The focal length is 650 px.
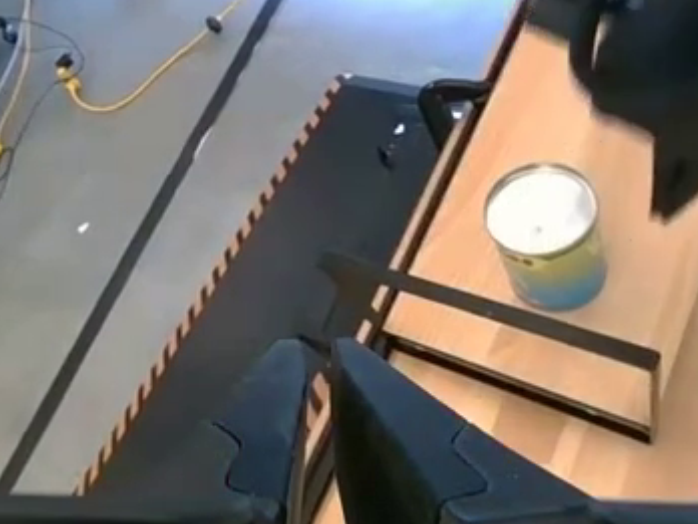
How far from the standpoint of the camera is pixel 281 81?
2089 mm

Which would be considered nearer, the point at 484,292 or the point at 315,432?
the point at 484,292

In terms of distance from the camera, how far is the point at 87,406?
5.808 feet

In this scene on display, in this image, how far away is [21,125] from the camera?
2.541 m

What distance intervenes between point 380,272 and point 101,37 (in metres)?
2.623

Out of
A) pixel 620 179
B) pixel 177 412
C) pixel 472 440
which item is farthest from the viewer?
pixel 177 412

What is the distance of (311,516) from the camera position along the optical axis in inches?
21.02

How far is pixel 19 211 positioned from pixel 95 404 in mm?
956

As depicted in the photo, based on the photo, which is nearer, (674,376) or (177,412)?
(674,376)

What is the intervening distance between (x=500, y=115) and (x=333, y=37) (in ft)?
5.356

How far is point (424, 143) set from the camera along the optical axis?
109.9 cm

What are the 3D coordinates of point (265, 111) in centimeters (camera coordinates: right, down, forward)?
(-26.9, -48.0, 205.1)

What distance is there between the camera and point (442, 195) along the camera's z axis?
23.60 inches

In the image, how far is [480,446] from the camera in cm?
7.1

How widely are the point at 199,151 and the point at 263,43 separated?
0.460m

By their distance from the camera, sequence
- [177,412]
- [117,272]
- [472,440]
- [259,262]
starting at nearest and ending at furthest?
[472,440]
[177,412]
[259,262]
[117,272]

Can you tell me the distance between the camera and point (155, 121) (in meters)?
2.228

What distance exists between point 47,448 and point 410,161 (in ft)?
4.448

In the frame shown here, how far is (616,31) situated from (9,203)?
8.268 ft

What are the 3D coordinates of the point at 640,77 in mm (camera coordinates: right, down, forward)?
(99, -64, 239)

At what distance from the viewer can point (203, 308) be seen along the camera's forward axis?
175.4 centimetres

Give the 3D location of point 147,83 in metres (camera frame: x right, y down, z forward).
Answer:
(-0.758, -0.673, 2.351)

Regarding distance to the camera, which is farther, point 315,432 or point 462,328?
point 315,432
